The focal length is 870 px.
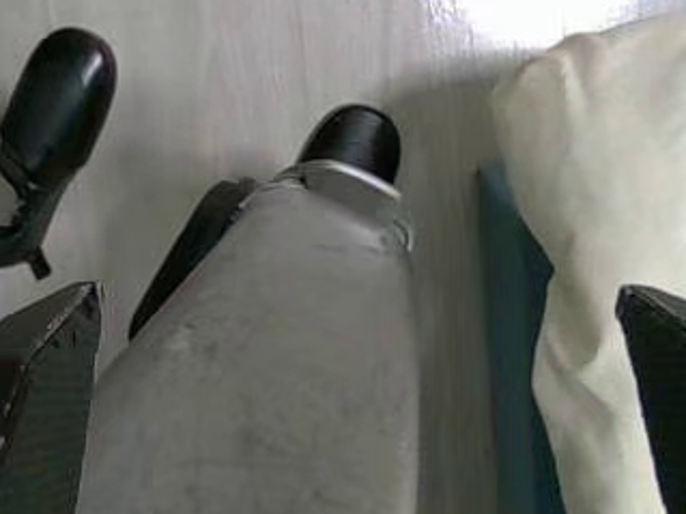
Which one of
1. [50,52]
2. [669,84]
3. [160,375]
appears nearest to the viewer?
[160,375]

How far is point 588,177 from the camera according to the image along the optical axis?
33.2 centimetres

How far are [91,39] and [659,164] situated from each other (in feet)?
1.299

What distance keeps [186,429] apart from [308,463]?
0.072ft

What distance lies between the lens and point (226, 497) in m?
0.139

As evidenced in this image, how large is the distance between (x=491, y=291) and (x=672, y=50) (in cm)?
35.2

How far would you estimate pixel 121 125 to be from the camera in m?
0.651

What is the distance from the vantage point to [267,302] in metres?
0.221

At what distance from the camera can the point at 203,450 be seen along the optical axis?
14.7cm

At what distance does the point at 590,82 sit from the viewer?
34.2cm

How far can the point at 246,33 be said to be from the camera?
2.050ft

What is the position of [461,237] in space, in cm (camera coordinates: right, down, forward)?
(9.1, -1.7, 67.7)

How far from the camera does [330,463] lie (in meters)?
0.155

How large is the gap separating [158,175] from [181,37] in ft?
0.348

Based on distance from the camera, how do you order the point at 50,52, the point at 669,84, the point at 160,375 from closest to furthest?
the point at 160,375, the point at 669,84, the point at 50,52

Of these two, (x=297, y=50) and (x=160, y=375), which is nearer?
(x=160, y=375)

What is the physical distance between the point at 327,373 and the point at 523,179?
0.634ft

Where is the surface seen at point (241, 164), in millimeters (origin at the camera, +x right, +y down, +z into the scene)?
(-77, -72, 659)

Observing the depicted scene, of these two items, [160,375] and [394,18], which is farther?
[394,18]

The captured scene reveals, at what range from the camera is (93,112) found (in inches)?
22.26

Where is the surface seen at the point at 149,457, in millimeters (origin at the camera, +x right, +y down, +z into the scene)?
(-32, 32, 143)

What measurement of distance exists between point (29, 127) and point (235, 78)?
0.528 feet

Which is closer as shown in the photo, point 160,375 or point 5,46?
point 160,375
